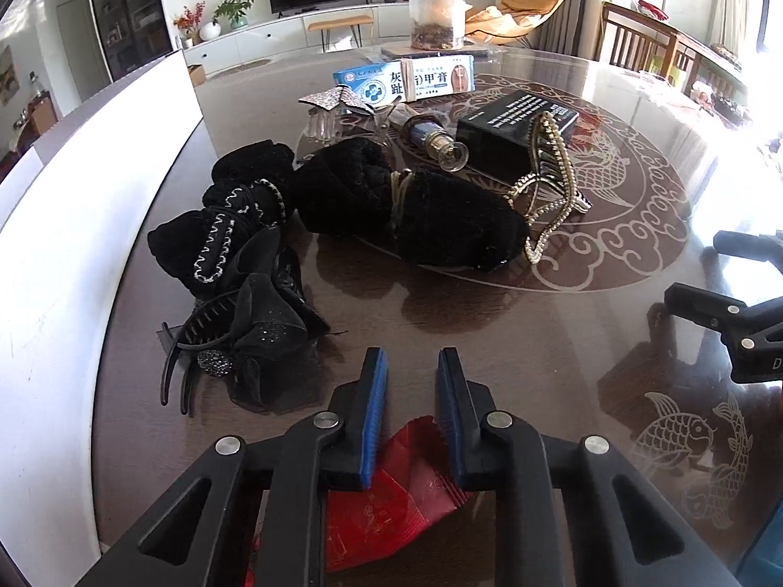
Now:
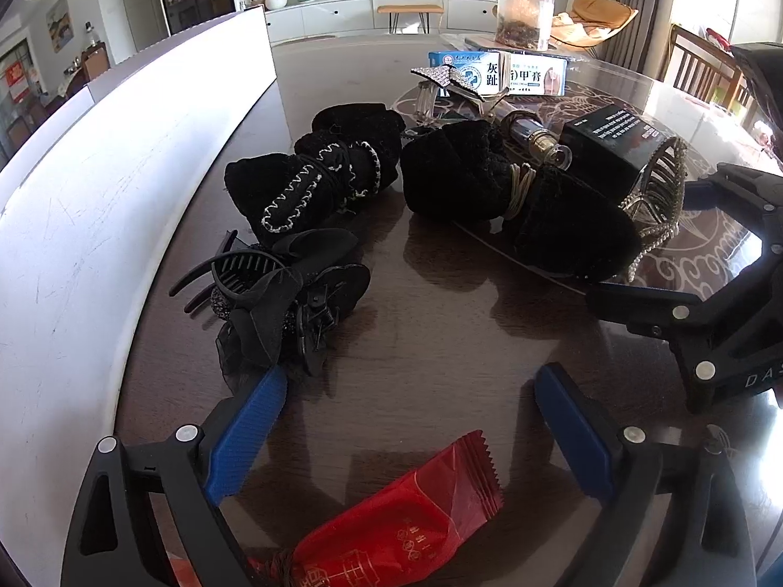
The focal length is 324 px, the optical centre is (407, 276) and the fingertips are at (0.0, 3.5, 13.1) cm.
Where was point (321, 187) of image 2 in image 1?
[237, 230]
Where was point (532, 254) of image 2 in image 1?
[413, 253]
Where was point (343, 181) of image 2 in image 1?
[253, 220]
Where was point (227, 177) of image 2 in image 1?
[151, 244]
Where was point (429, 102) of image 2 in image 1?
[326, 124]
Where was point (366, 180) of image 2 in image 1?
[272, 213]
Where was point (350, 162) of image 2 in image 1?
[255, 201]
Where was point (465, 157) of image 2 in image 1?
[341, 176]
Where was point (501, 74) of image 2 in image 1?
[405, 81]
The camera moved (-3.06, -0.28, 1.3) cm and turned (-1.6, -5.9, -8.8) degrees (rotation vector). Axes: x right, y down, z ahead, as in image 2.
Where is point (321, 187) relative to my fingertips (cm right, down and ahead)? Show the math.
Match in image 1: (237, 230)
Lens distortion: too large to triangulate
Depth ≈ 12.9 cm
Right of the camera ≈ -3.6 cm
Down from the camera ≈ -3.7 cm
From the fingertips = (right, down, depth) − fingertips = (-3.6, -3.7, 12.9) − (0.0, 3.5, 13.1) = (-3.6, -7.2, -0.2) cm
Between the fingers? no
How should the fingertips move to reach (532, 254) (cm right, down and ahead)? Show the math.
Match in image 1: (413, 253)
Lens distortion: too large to triangulate
Depth ≈ 11.7 cm
Right of the camera ≈ 4.8 cm
Down from the camera ≈ -0.9 cm
From the fingertips = (right, down, depth) − fingertips = (4.8, -0.9, 11.7) − (0.0, 3.5, 13.1) = (4.8, -4.4, -1.4) cm
Between the fingers? no
